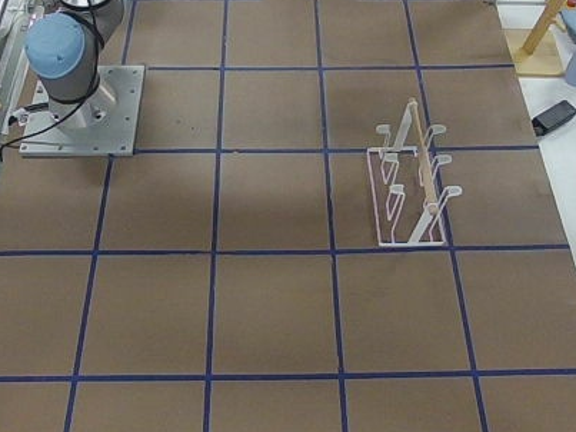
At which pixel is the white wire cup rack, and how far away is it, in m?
(409, 198), 1.107 m
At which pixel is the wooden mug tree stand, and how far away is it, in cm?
(536, 50), 139.9 cm
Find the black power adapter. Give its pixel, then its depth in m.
(556, 115), 1.290 m
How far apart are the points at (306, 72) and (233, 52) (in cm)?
19.0
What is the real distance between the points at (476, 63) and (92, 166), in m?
0.947
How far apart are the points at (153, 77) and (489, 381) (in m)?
0.969
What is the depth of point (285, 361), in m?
0.956
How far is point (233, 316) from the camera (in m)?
0.999
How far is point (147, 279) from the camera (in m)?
1.035
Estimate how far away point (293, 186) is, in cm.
113.8
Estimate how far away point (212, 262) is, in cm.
105.1
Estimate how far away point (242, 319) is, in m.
0.998
